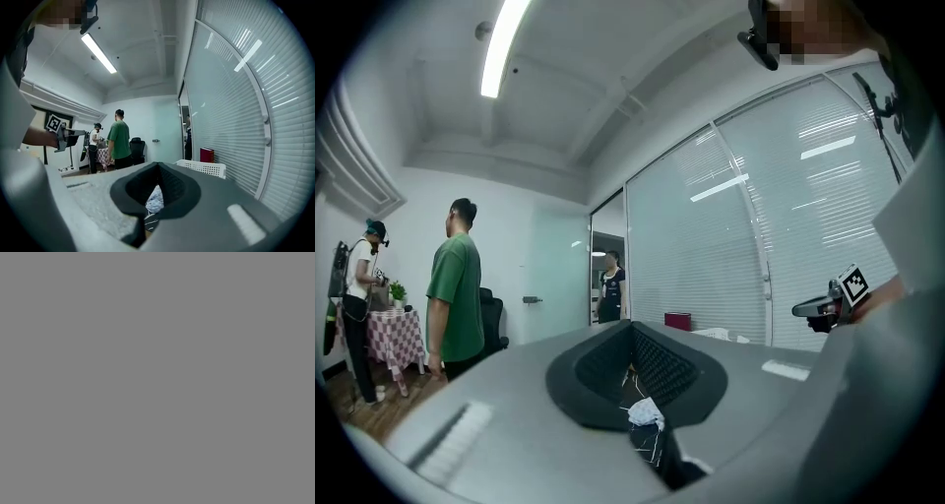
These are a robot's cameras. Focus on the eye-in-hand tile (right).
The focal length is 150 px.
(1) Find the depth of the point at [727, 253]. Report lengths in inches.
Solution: 32.9in
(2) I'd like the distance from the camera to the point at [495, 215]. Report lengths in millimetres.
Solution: 1550mm
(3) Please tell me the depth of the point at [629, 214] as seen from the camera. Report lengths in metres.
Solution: 1.623m
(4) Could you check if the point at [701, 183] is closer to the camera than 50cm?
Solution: Nope
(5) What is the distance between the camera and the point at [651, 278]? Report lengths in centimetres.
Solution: 128.3cm
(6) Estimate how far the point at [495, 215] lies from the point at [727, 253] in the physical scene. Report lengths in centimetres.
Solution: 255.5cm
